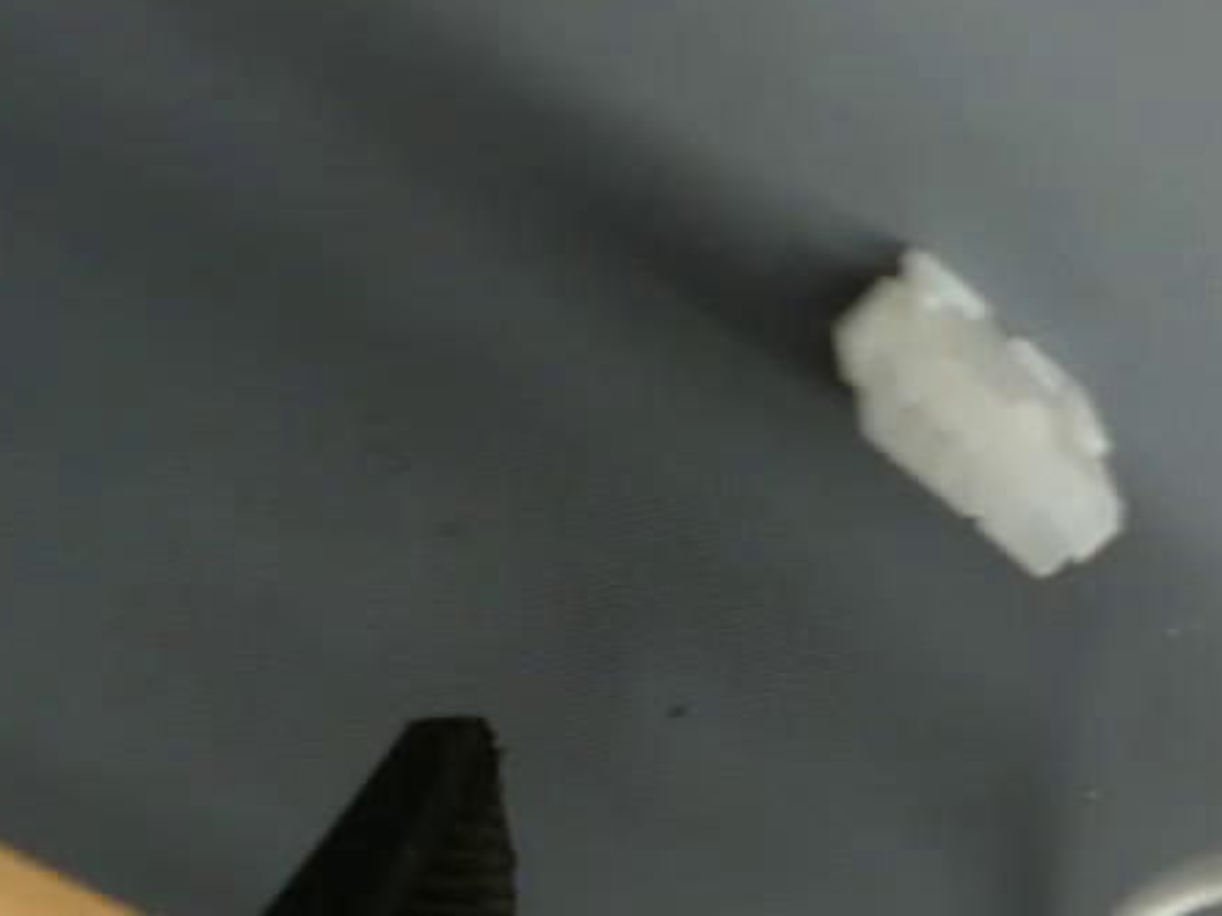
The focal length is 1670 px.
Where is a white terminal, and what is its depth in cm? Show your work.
Position in the image: (964, 404)
Edge pixels: (856, 306), (1112, 537)
Apparent size = sqrt((1112 - 856)^2 + (537 - 306)^2) = 345 px
Real size: about 3.0 cm
Distance from the camera = focal length * real size / apparent size = 1670 * 3.0 / 345 = 14.5 cm
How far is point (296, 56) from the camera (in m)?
0.15
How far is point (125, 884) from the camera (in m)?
0.18
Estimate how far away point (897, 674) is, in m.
0.18
